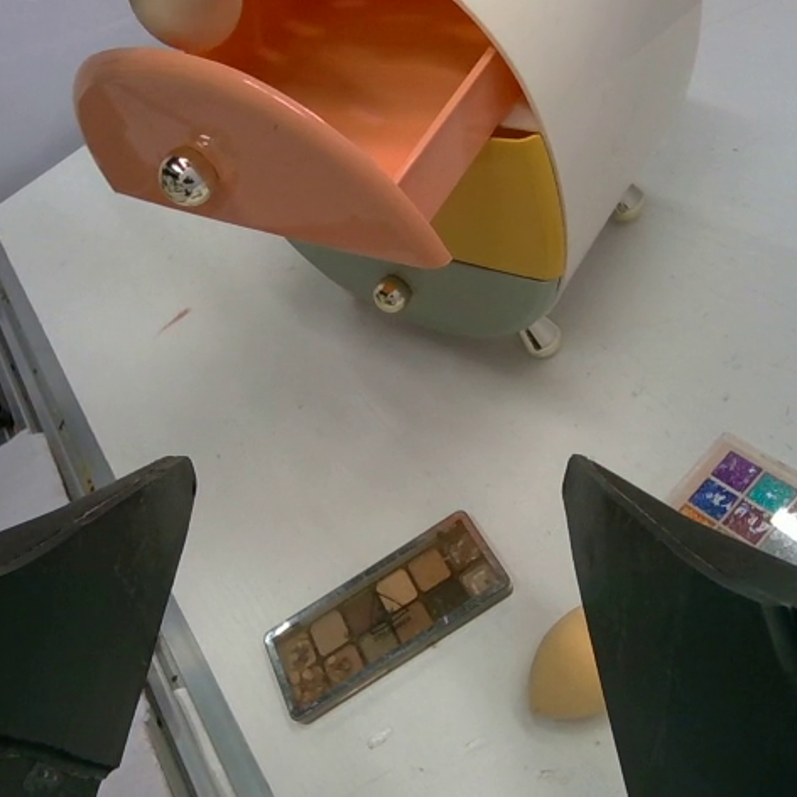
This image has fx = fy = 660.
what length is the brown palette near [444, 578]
130mm
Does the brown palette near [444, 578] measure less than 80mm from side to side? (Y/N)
Y
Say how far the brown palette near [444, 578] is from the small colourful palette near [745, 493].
158mm
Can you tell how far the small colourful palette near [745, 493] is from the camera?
328mm
